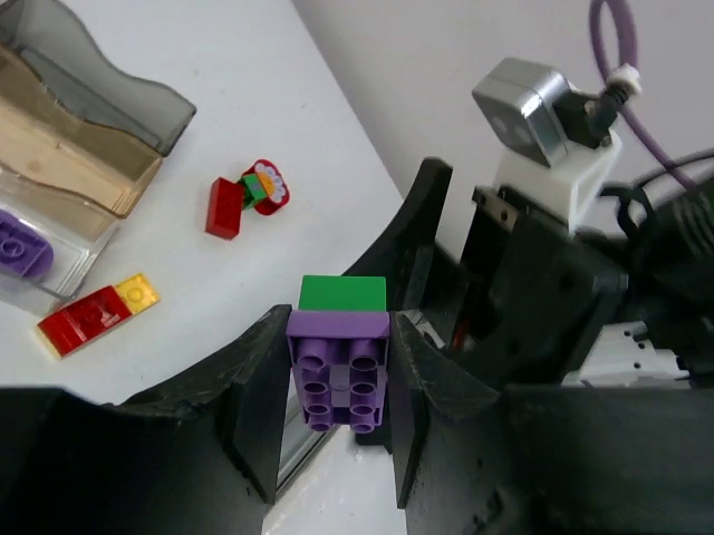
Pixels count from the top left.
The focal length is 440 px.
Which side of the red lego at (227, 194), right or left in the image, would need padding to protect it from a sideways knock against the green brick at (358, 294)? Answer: Right.
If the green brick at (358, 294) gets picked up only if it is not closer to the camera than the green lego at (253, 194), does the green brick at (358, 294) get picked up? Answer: No.
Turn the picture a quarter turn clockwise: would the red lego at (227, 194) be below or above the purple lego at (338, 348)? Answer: Above.
